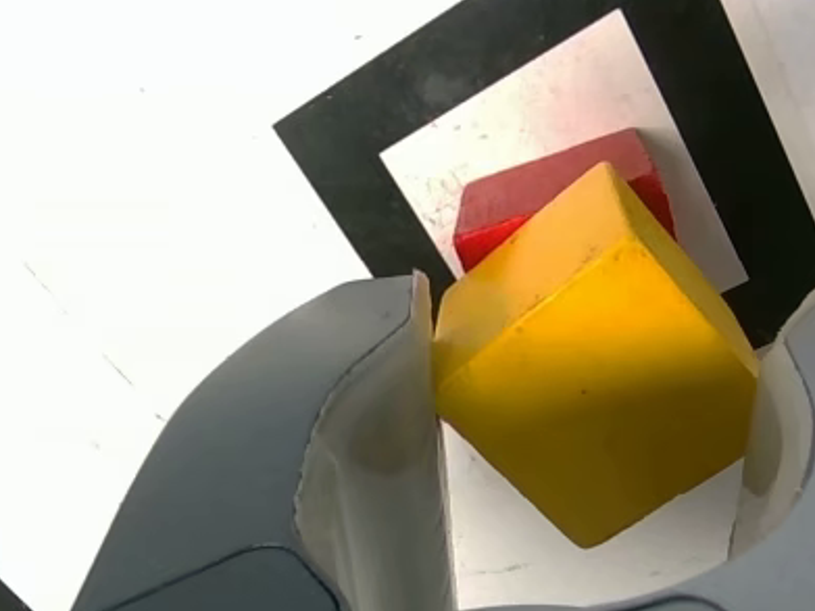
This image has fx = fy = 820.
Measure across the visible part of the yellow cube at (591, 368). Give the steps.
Real size ≈ 5.2 cm
Edges: (493, 251), (691, 487)
Size in pixels = √((691 - 493)² + (487 - 251)²) = 308 px
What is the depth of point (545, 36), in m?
0.173
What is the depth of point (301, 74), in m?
0.182
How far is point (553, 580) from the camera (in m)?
0.243
